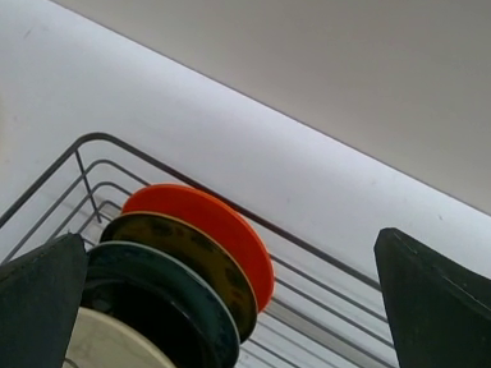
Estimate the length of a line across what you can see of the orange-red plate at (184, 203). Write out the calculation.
True span ≈ 12.7 cm
Opposite edges: (145, 187), (273, 279)
Apparent span = √((273 − 145)² + (279 − 187)²) = 158 px
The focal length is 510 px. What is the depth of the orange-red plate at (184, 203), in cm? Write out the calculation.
Depth = focal length × true span ÷ apparent span = 510 × 12.7 ÷ 158 = 41.0 cm
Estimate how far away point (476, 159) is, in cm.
55.3
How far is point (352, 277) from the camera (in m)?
0.54
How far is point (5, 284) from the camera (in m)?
0.10
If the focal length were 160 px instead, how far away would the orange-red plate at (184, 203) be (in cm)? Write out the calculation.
Depth = focal length × true span ÷ apparent span = 160 × 12.7 ÷ 158 = 12.9 cm
